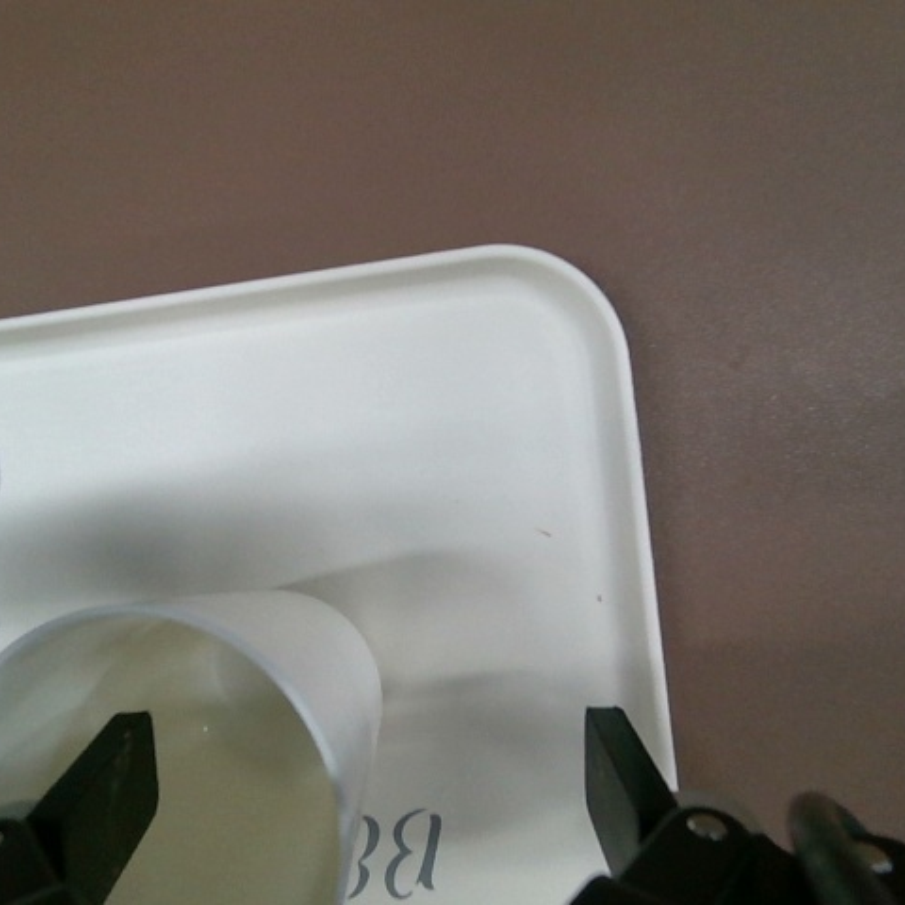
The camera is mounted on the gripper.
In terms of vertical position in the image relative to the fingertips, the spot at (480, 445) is further up.
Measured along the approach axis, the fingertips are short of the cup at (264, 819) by 2.3 centimeters.
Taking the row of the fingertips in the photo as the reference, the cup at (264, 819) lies below it.
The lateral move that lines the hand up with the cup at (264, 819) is 2.9 centimeters left.
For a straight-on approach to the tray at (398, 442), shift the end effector 0.6 centimeters right and 5.9 centimeters up.
